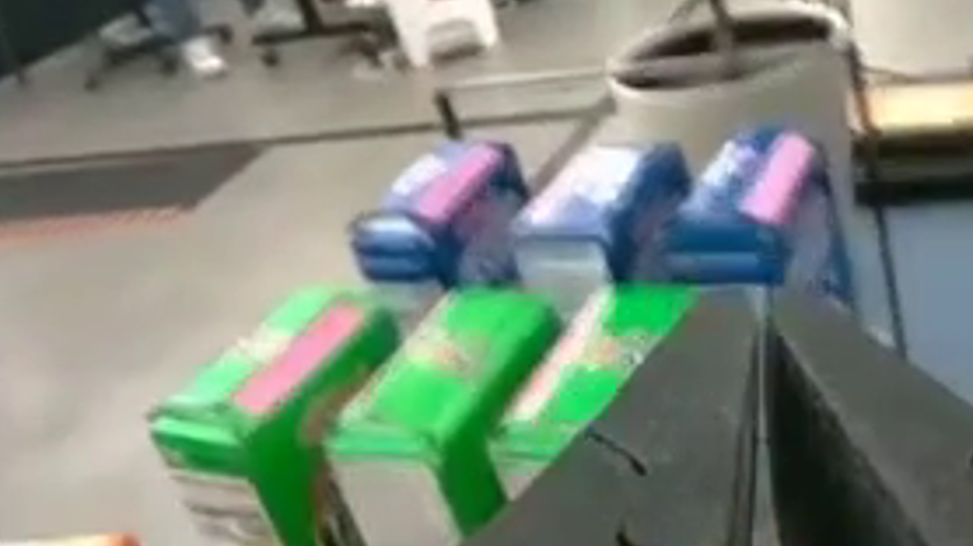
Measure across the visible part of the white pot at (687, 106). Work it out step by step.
Physical size: about 11.8 cm
Edges: (614, 110), (845, 110)
Size in the image = 845 - 614 = 231 px
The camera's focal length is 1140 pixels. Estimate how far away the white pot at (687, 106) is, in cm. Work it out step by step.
Depth = focal length * physical size / size in the image = 1140 * 11.8 / 231 = 58.2 cm
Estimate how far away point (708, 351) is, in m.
0.089
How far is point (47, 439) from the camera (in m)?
2.281
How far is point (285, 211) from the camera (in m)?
3.056
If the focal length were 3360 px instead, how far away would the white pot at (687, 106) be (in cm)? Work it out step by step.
Depth = focal length * physical size / size in the image = 3360 * 11.8 / 231 = 171.6 cm
